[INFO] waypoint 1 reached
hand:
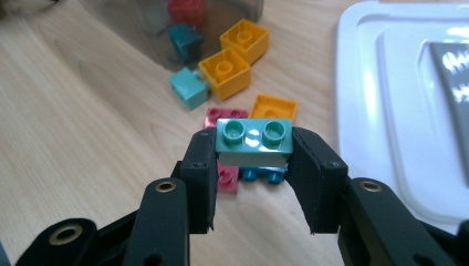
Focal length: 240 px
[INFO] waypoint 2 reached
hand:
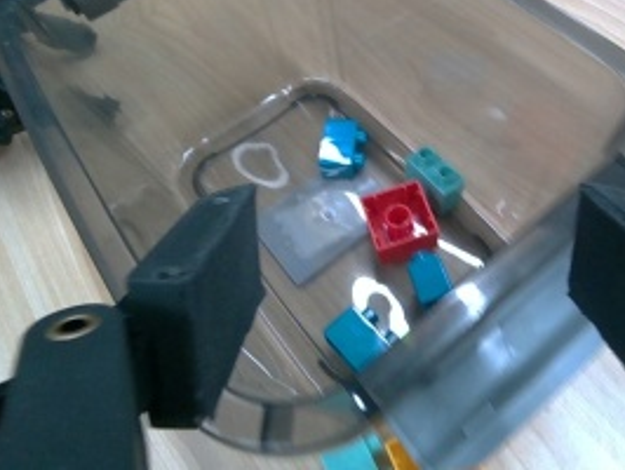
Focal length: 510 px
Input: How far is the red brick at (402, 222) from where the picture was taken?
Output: The depth is 264 mm.
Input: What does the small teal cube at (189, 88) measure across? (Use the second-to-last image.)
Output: Maybe 22 mm.
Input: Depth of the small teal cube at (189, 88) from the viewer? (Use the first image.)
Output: It's roughly 195 mm from the lens.
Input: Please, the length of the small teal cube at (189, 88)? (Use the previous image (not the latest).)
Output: My estimate is 35 mm.
